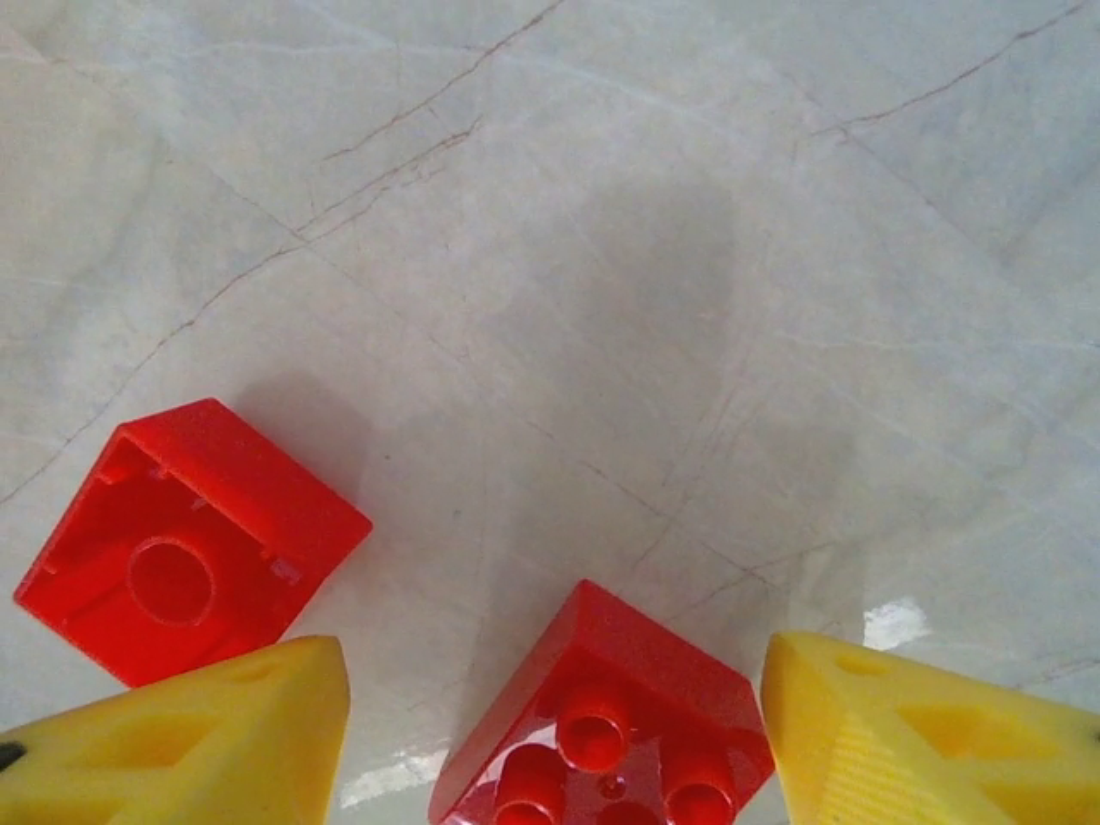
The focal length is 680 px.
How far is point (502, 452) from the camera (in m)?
0.102
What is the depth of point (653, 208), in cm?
9.2
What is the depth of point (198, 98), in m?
0.096
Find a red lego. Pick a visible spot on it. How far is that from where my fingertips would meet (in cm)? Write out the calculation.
Where the fingertips would meet: at (552, 669), depth ≈ 9.3 cm
Red lego: at (196, 540), depth ≈ 8.7 cm
Ahead = object depth - fingertip depth = 8.7 - 9.3 = -0.6 cm
Right of the fingertips ≈ -4.6 cm
Down from the fingertips ≈ -1.9 cm
Straight-line distance = √(ahead² + right² + down²) = √((-0.6)² + (-4.6)² + (-1.9)²) = 5.0 cm
